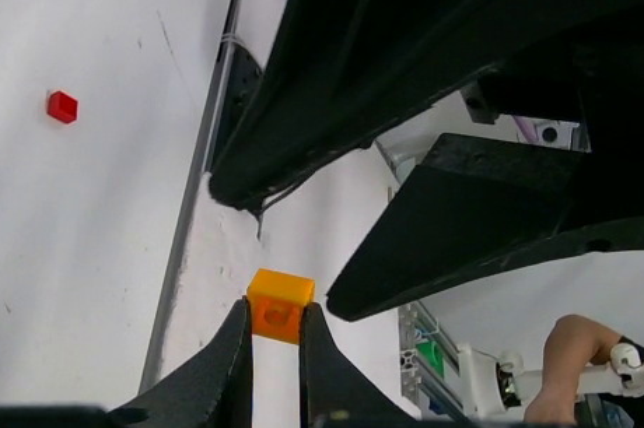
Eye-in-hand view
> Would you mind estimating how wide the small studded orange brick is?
1.5 centimetres
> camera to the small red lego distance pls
37.3 centimetres
